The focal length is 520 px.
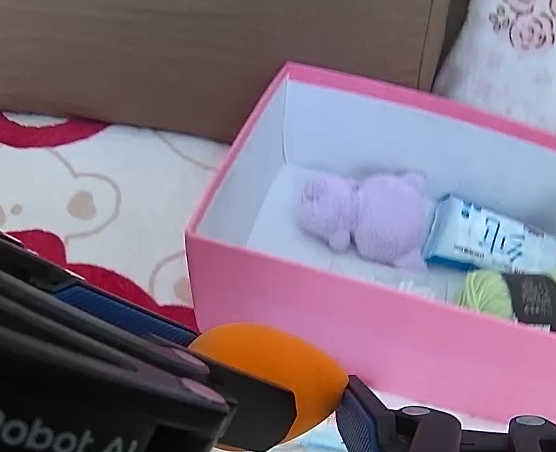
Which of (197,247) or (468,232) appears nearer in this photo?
(197,247)

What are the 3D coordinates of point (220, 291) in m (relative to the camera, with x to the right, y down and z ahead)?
(-0.035, 0.040, 0.316)

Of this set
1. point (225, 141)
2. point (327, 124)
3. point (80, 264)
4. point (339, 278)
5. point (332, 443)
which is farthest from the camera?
point (225, 141)

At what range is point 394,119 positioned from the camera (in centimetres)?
42.3

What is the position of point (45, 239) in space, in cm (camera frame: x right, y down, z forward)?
(-19.7, 0.9, 41.4)

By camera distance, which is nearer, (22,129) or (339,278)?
(339,278)

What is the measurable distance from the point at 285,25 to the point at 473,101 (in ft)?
0.557

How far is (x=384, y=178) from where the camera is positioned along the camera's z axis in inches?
16.79

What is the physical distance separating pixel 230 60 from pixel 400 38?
14.6 centimetres

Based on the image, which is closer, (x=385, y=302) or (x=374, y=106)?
(x=385, y=302)

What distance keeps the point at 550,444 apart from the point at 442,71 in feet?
1.378

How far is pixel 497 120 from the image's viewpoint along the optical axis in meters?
0.389

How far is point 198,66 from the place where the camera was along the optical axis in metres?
0.449

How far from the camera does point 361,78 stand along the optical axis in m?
0.406

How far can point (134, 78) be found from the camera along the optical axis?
472 millimetres

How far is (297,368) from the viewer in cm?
13.1

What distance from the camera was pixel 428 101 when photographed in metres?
0.400

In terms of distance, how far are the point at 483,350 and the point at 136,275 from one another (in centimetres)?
25.8

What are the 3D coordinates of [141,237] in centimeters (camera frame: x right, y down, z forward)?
(-11.2, 0.8, 42.0)

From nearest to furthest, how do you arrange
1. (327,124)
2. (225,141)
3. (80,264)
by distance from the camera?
1. (80,264)
2. (327,124)
3. (225,141)

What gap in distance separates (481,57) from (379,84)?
9.4 cm

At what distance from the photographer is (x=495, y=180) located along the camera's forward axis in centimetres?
42.8

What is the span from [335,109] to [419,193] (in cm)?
10.0
